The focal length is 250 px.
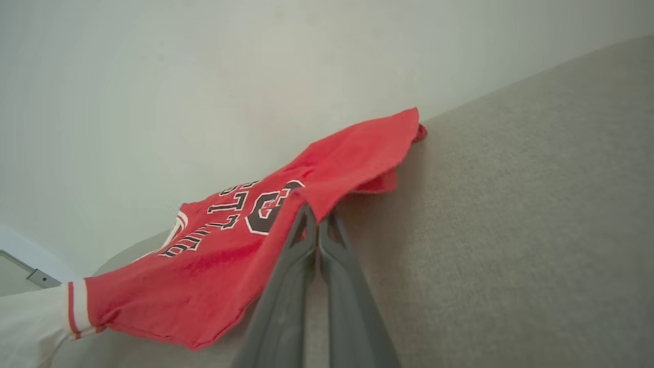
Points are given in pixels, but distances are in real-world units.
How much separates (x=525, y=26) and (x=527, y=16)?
0.014 meters

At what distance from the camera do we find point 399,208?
18.8 centimetres

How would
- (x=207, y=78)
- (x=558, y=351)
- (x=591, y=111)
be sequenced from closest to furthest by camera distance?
(x=558, y=351) < (x=591, y=111) < (x=207, y=78)

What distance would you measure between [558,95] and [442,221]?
0.154 metres

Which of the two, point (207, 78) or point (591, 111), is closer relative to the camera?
point (591, 111)

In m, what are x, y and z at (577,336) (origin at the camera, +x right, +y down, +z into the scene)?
(0.102, 0.062, 0.097)

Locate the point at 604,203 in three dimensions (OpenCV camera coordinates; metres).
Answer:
(0.147, 0.010, 0.126)

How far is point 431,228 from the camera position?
0.163 m

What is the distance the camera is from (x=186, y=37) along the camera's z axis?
0.409m

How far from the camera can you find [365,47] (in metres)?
0.396

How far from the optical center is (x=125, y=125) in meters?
0.530

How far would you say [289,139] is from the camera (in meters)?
0.517

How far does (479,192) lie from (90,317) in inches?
12.45

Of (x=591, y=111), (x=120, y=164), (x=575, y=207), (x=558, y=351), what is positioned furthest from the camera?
(x=120, y=164)

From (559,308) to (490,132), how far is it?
0.140 m

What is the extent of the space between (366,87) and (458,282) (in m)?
0.374

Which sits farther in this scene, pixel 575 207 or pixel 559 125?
pixel 559 125

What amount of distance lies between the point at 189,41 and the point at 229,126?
0.160 metres

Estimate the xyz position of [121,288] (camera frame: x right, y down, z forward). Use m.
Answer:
(-0.176, 0.090, 0.210)

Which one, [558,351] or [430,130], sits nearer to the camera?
[558,351]

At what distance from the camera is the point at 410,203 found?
18.7 centimetres

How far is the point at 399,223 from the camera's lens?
178 mm

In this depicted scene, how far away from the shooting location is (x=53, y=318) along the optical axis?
0.193 meters
